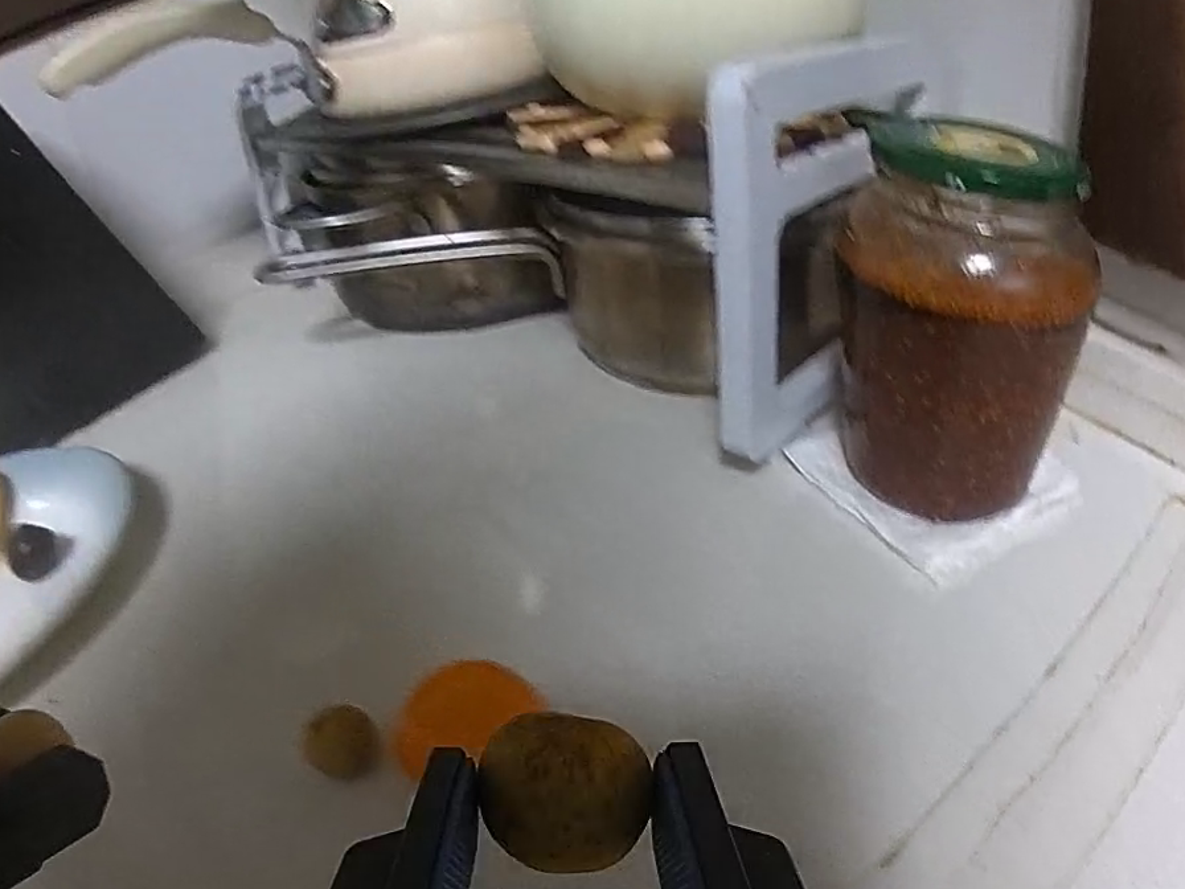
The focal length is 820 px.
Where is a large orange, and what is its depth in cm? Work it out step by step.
Pixel: (466, 697)
Edges: (396, 759), (512, 671)
Apparent size = sqrt((512 - 396)^2 + (759 - 671)^2) = 146 px
Real size: about 4.3 cm
Depth = focal length * real size / apparent size = 820 * 4.3 / 146 = 24.2 cm
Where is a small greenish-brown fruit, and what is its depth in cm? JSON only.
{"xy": [561, 781], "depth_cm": 11.4}
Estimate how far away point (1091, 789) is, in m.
0.212
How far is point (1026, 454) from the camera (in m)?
0.278
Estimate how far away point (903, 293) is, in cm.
25.0
